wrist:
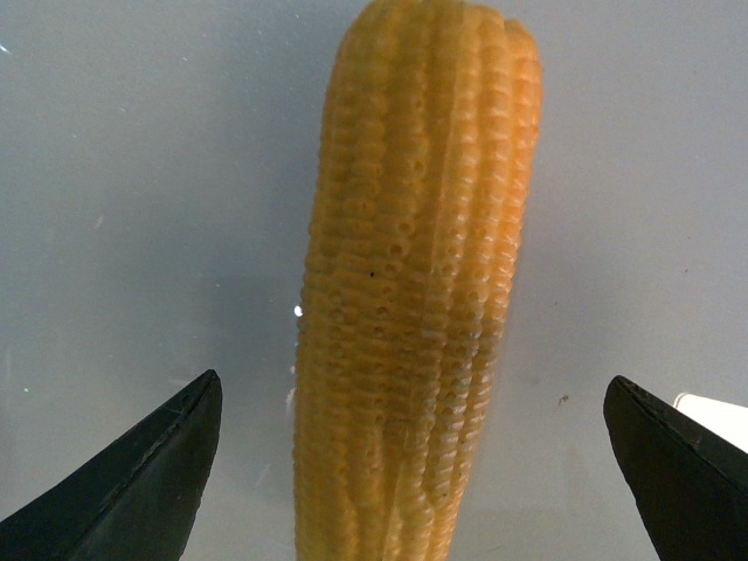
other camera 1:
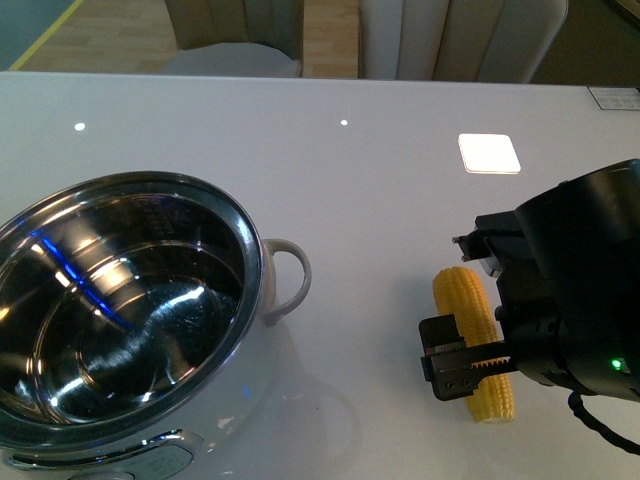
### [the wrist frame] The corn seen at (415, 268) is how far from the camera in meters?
0.091 m

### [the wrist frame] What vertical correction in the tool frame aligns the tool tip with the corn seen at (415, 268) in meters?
up: 0.027 m

